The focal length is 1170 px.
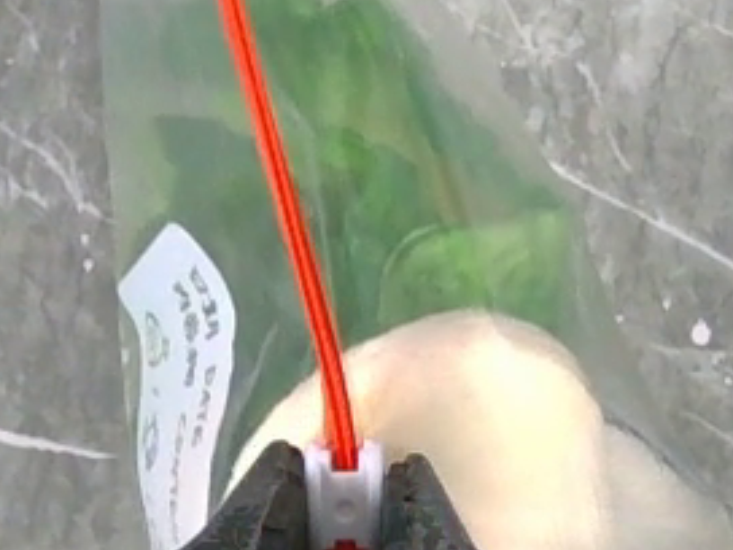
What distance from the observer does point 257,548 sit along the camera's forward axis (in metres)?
0.105

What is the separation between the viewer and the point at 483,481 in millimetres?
172

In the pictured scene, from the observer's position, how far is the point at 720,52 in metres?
0.418

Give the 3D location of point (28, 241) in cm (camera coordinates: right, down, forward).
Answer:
(-13.0, -1.3, 45.5)

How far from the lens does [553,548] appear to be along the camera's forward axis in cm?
17.2

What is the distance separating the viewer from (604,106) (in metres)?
0.421

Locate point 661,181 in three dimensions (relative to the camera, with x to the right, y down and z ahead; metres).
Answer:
(0.104, -0.032, 0.409)

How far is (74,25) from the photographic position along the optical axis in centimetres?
47.9

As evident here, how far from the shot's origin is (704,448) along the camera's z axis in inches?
14.94

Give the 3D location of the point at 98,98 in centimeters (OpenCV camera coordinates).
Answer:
(-10.5, -6.9, 46.6)

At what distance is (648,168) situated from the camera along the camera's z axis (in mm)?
411

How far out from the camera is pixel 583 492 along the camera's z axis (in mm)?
178
